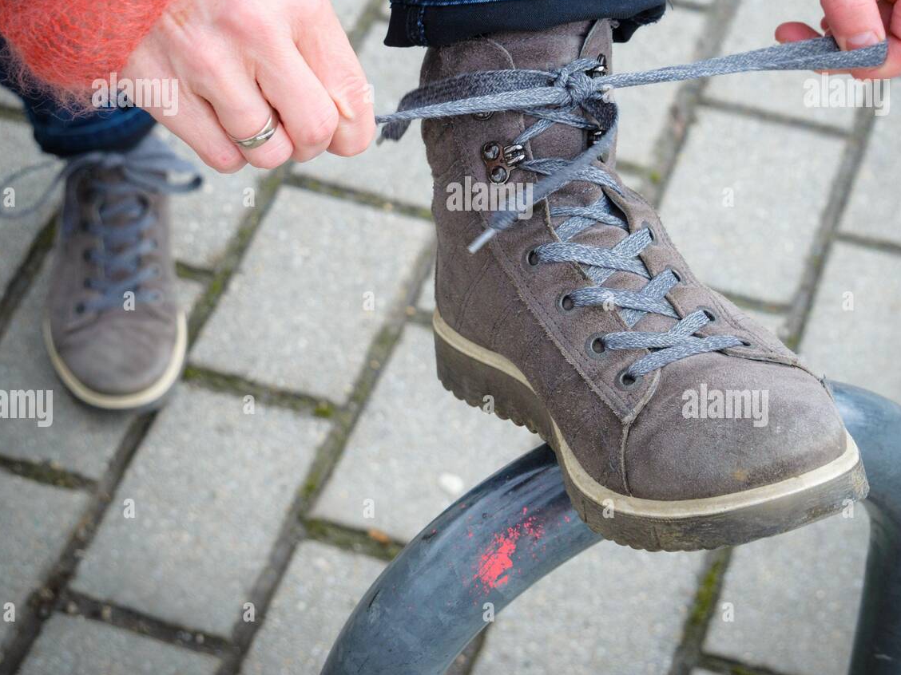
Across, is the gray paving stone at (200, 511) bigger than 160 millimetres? no
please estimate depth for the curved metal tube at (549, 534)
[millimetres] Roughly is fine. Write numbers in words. seven hundred forty-three millimetres
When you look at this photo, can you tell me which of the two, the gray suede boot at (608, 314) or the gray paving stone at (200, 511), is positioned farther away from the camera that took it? the gray paving stone
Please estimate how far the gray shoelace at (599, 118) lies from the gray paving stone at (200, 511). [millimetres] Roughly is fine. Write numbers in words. four hundred forty-six millimetres
